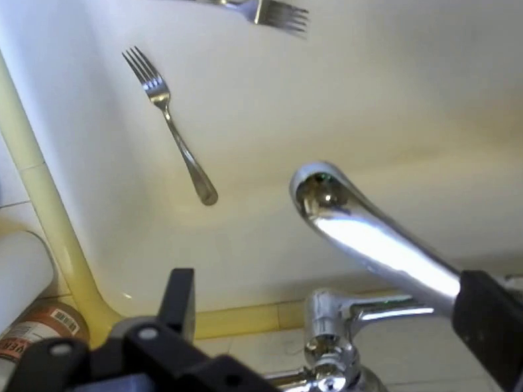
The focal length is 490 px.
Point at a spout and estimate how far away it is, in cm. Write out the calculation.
Position in the image: (379, 239)
Edge pixels: (358, 259), (392, 219)
Size in pixels = √((392 − 358)² + (259 − 219)²) = 52 px
Physical size ≈ 2.4 cm
Depth = focal length × physical size / size in pixels = 490 × 2.4 / 52 = 22.6 cm
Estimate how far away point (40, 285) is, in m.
0.488
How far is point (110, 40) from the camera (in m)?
0.572
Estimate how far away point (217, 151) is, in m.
0.611
